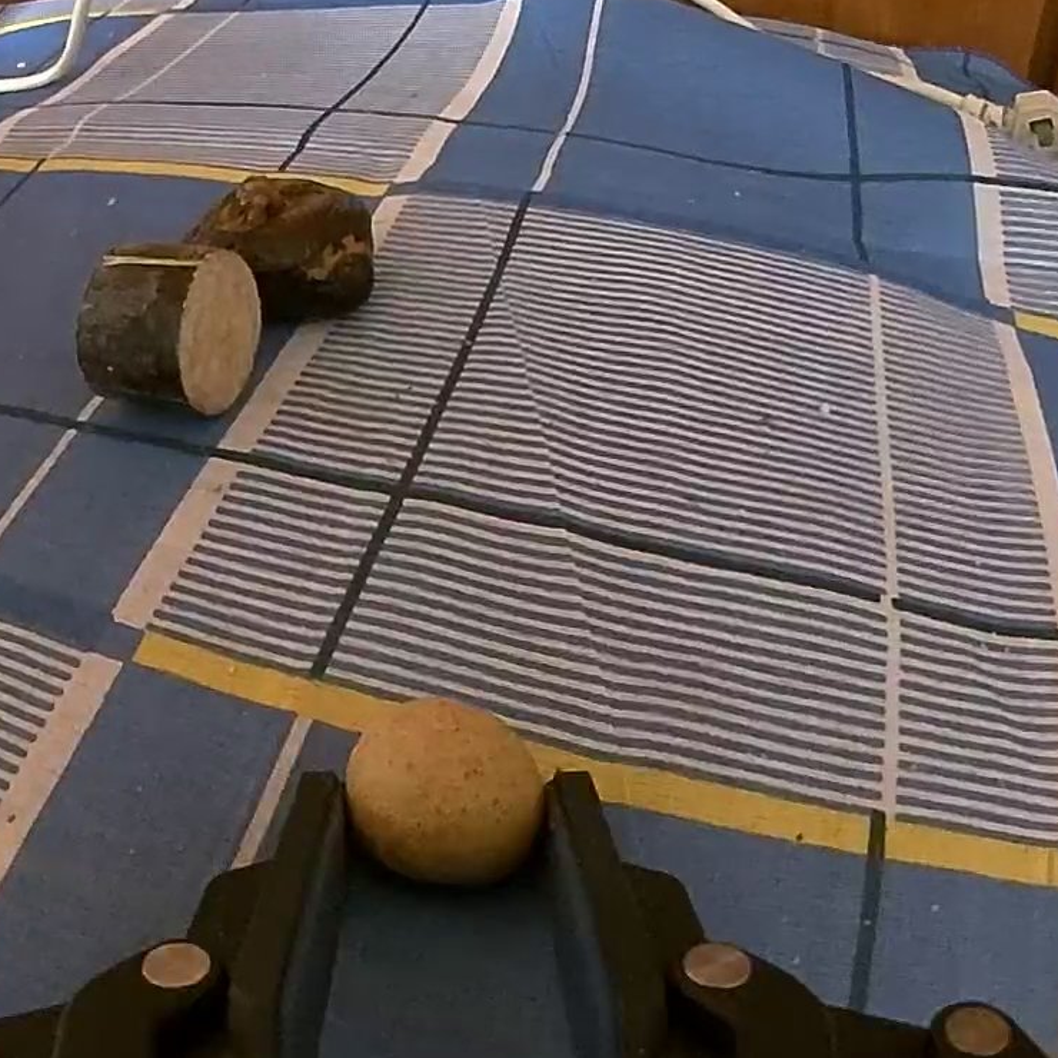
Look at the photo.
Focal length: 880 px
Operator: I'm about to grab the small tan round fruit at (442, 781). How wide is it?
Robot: The physical width of the small tan round fruit at (442, 781) comes out to 0.026 metres.
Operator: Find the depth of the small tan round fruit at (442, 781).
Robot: The camera sees the small tan round fruit at (442, 781) at a depth of 0.109 metres.
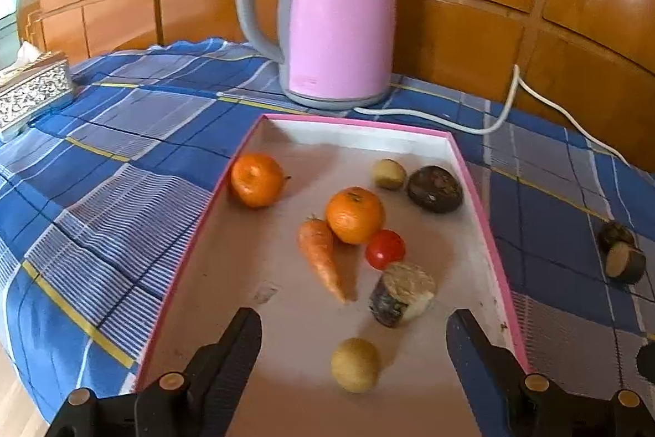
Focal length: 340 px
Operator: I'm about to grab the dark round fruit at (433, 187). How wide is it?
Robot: The physical width of the dark round fruit at (433, 187) comes out to 0.046 metres.
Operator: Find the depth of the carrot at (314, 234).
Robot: The camera sees the carrot at (314, 234) at a depth of 0.216 metres.
